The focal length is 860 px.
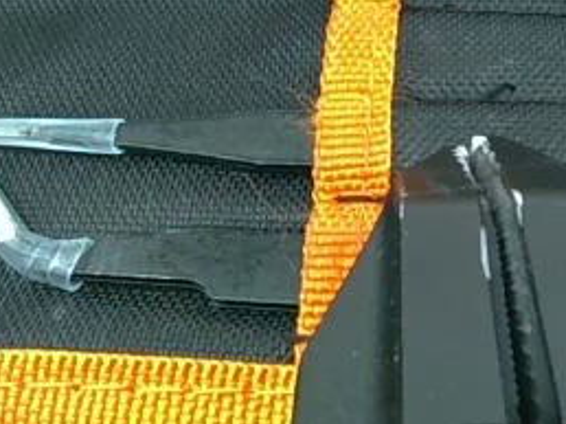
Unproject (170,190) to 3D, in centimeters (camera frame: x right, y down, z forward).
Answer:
(-1.4, -0.3, 11.5)

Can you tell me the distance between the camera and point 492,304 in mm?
66

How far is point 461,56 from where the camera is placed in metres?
0.113

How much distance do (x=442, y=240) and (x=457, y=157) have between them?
2.2 cm

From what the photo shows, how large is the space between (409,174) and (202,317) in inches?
1.30

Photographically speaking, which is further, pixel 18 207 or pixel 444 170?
pixel 18 207

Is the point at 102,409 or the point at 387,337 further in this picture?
the point at 102,409

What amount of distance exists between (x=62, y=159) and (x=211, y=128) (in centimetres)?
2.1

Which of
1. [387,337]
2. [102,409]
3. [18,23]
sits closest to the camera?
[387,337]

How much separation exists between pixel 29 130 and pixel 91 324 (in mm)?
33

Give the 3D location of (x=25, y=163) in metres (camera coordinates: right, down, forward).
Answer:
(-0.035, -0.007, 0.122)

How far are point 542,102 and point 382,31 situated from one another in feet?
0.079

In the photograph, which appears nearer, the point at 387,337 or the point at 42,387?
the point at 387,337

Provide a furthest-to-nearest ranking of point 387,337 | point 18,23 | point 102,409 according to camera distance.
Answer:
point 18,23
point 102,409
point 387,337

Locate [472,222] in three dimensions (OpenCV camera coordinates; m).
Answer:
(0.016, 0.001, 0.072)

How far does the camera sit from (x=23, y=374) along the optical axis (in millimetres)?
103

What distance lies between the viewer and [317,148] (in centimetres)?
11.1

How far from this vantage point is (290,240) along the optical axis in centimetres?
10.7

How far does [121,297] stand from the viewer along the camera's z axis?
0.352ft

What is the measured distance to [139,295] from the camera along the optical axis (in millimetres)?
107

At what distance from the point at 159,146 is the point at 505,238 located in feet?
0.192

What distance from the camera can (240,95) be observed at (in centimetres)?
12.1

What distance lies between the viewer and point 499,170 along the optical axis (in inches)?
3.21
